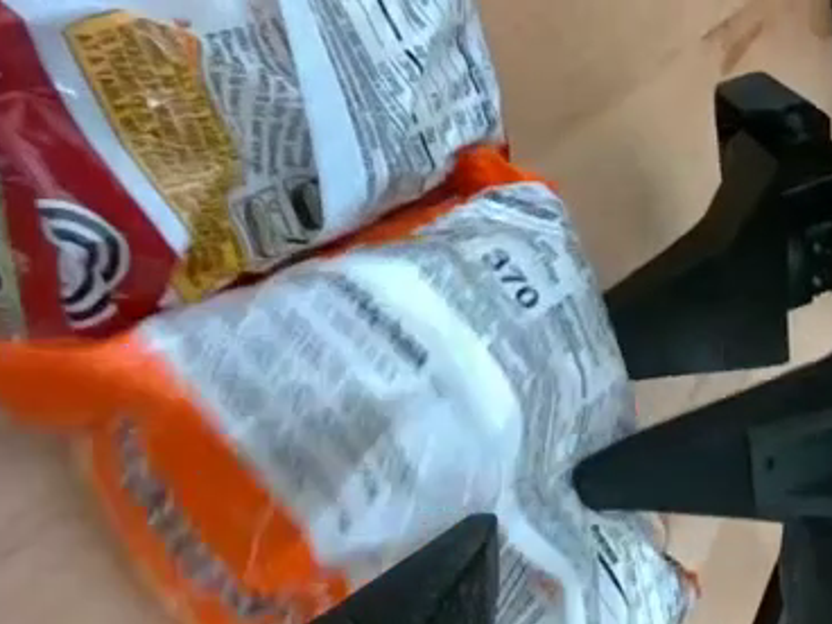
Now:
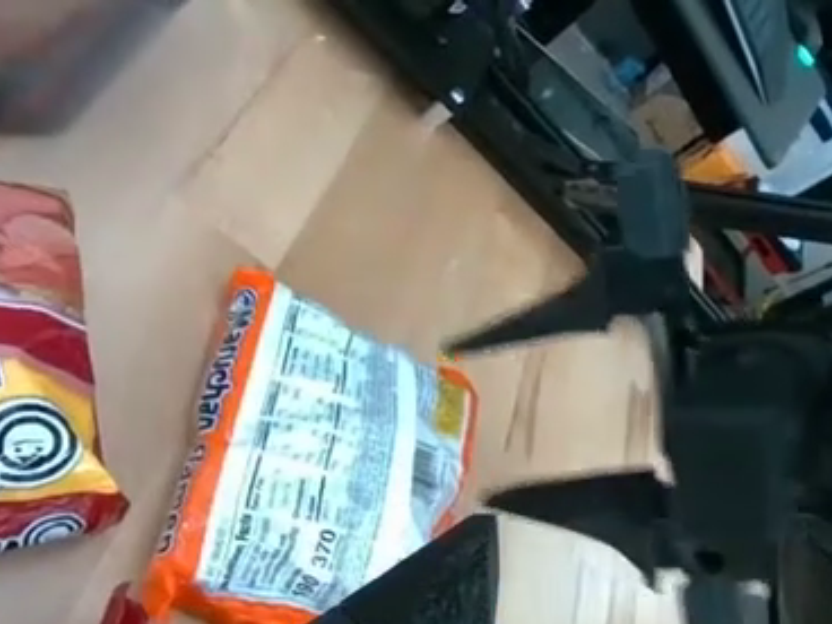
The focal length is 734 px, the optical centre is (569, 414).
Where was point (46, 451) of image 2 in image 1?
out of view
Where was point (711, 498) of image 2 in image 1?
moved
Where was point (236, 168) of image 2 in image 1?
out of view
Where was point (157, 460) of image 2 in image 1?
out of view
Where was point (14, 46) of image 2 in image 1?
out of view
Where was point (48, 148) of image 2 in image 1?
out of view
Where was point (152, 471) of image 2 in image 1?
out of view
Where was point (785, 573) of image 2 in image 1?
on the gripper
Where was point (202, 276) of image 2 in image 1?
out of view
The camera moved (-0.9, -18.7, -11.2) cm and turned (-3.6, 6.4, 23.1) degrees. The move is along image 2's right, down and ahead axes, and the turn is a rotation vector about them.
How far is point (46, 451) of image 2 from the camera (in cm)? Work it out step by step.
Same point in image 1: out of view, so can't triangulate
Depth by eye ≈ 18.7 cm
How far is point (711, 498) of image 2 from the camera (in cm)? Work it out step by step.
Same point in image 1: it moved, so can't triangulate
Depth by eye ≈ 22.0 cm
